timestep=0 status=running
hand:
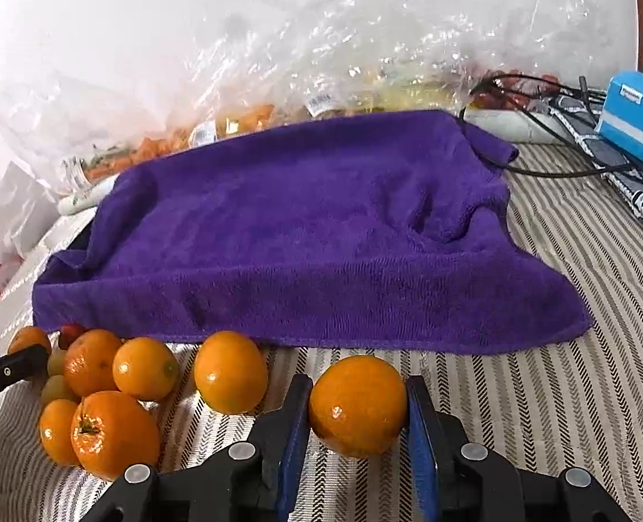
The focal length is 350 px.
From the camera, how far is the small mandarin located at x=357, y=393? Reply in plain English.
I'd estimate 9.4 cm.

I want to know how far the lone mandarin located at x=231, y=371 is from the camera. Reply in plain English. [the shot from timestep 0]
Its depth is about 13.1 cm.

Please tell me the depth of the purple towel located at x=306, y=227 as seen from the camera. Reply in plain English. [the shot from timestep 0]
I'd say 23.2 cm.

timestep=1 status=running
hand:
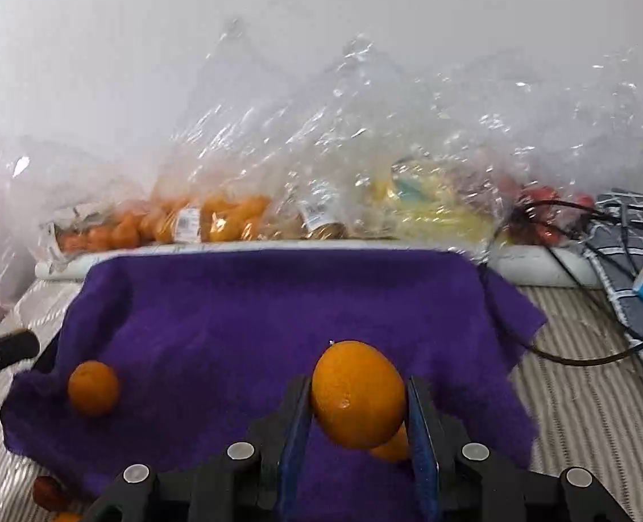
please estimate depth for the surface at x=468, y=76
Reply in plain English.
I'd say 22.5 cm.

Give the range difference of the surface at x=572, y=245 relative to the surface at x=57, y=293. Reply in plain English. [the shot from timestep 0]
Just about -3.6 cm.

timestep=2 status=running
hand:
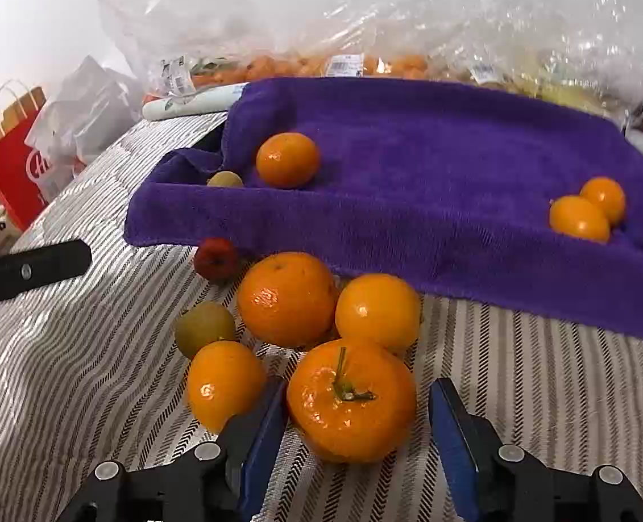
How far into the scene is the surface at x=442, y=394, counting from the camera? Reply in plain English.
Approximately 9.7 cm.

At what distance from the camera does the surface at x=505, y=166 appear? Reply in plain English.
About 22.5 cm.

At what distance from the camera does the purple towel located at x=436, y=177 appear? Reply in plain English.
Roughly 22.1 cm from the viewpoint.

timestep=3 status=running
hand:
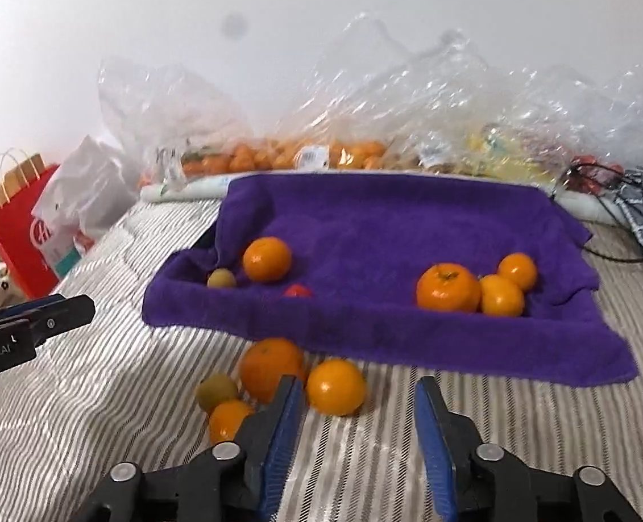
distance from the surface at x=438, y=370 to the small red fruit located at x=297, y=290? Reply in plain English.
Just about 11.4 cm.

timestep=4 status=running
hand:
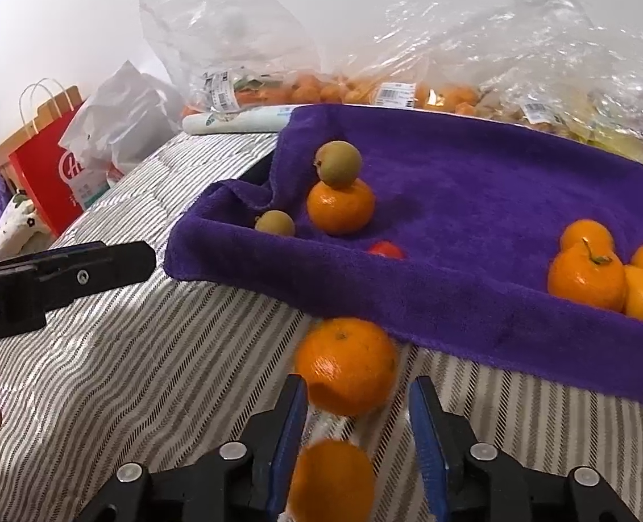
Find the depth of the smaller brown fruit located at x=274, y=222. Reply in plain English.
Its depth is about 21.3 cm.

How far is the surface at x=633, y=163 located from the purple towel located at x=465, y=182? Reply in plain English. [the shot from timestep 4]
Around 16.5 cm.

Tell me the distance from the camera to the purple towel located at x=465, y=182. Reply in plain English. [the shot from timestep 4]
Approximately 25.4 cm.

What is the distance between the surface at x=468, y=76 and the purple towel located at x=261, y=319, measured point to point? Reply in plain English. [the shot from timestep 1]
That's roughly 24.5 cm.

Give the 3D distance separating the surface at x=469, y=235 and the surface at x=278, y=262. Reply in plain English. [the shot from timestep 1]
~14.8 cm

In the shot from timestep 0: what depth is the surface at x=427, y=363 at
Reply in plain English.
I'd estimate 14.0 cm.

